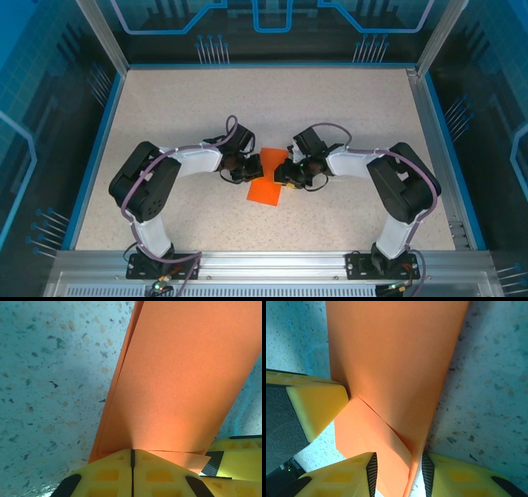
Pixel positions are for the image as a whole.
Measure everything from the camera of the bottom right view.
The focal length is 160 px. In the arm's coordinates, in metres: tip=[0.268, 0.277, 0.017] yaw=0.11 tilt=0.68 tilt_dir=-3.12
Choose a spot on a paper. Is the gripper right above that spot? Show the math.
Paper: pixel (393, 362)
Going straight down, the gripper lands at: (407, 453)
Offset right in the picture ≈ -0.007 m
Offset up in the picture ≈ 0.054 m
Picture right, in the arm's axes = (cos(yaw), sin(yaw)) = (cos(0.11), sin(0.11)) = (0.994, 0.110)
Picture up, in the arm's axes = (-sin(yaw), cos(yaw)) = (-0.110, 0.994)
Move = offset right × picture right + offset up × picture up = -0.007 × (0.994, 0.110) + 0.054 × (-0.110, 0.994) = (-0.013, 0.053) m
New position = tip + move = (0.268, 0.277) + (-0.013, 0.053) = (0.255, 0.330) m
Length of the move = √((-0.013)² + 0.053²) = 0.055 m
Lined up (within 0.02 m)? 0.055 ≥ 0.02, so no
